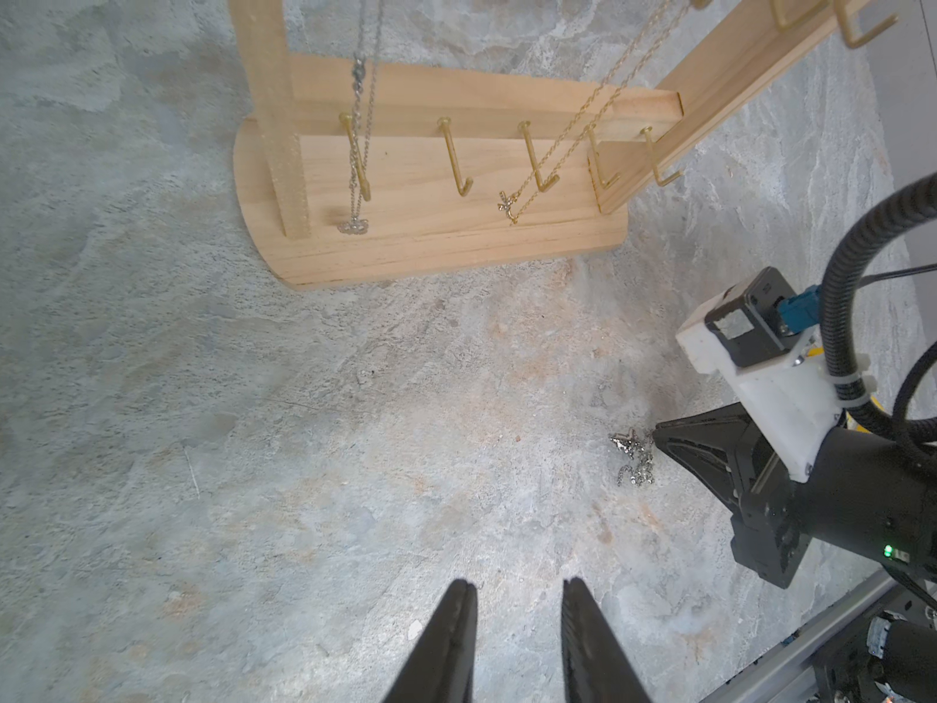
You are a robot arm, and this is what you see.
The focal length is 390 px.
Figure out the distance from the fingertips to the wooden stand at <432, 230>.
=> 19.6 cm
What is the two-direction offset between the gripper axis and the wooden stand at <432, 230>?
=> left by 5.2 cm; up by 5.1 cm
